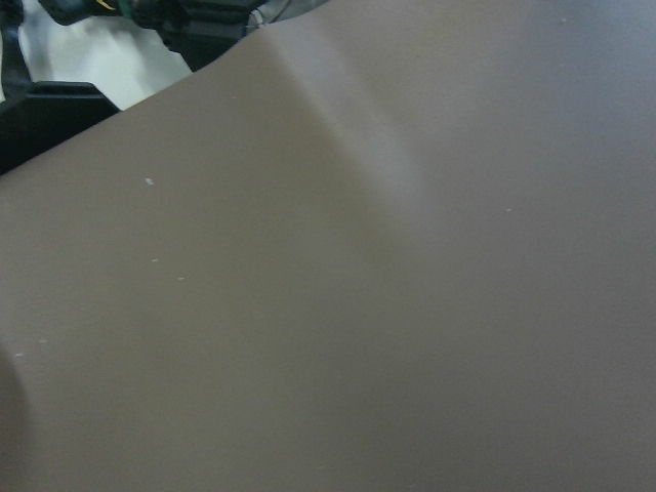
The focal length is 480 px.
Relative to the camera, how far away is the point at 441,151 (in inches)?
15.85

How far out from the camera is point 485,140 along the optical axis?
402 millimetres

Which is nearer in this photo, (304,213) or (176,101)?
(304,213)

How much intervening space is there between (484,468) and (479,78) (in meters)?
0.317

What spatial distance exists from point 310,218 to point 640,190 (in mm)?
269

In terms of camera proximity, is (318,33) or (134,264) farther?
(318,33)

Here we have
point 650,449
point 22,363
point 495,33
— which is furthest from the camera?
point 495,33

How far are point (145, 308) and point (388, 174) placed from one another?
0.755ft

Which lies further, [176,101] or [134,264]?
[176,101]

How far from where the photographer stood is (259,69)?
16.88 inches

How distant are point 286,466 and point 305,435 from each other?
2.7 centimetres

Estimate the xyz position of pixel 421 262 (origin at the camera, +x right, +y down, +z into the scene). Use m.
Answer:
(0.075, 0.011, 0.384)

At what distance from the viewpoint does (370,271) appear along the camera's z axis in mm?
386

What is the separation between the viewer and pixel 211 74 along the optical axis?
1.414 feet

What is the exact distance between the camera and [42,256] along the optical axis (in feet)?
1.334

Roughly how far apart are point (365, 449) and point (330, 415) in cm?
3.6

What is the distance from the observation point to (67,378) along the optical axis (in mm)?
385

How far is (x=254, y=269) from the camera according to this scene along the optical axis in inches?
15.43

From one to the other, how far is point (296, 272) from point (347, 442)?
137 millimetres

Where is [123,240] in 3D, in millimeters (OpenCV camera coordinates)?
(-174, -7, 405)

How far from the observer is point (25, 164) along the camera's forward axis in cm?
42.6

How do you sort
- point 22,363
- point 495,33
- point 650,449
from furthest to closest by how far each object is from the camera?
point 495,33 > point 22,363 > point 650,449

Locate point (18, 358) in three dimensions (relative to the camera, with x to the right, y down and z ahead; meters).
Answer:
(-0.255, 0.090, 0.391)
